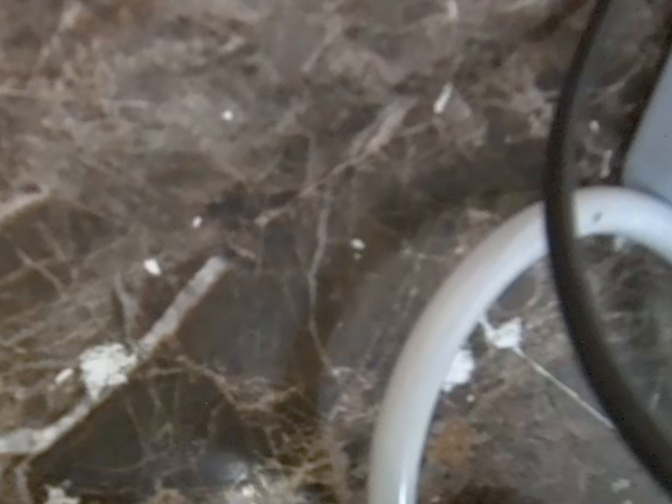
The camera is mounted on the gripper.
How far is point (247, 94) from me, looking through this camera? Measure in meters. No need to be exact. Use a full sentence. Point (247, 94) lies at roughly 0.10 m from the camera.
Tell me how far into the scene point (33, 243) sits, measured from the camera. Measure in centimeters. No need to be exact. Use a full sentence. From where the picture was taken, point (33, 243) is about 8 cm away.
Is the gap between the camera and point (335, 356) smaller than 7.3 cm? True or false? false
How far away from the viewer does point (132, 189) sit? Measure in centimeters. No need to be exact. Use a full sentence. In this image, the depth of point (132, 189) is roughly 9 cm.
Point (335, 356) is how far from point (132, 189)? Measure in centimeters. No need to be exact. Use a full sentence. The distance of point (132, 189) from point (335, 356) is about 4 cm.
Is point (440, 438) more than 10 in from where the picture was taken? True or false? false
